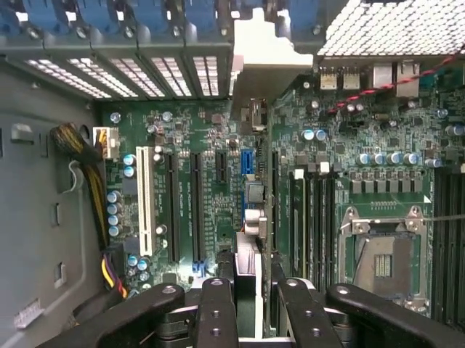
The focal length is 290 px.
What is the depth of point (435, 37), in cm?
16.9
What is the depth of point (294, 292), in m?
0.101
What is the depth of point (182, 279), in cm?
23.8
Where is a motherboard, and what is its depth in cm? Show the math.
Position in the image: (349, 172)
Edge pixels: (108, 194), (442, 192)
Span in the image = √((442 - 108)² + (194 - 192)²) = 334 px
True span ≈ 27.4 cm
Depth = focal length · true span / span in the image = 290 · 27.4 / 334 = 23.8 cm
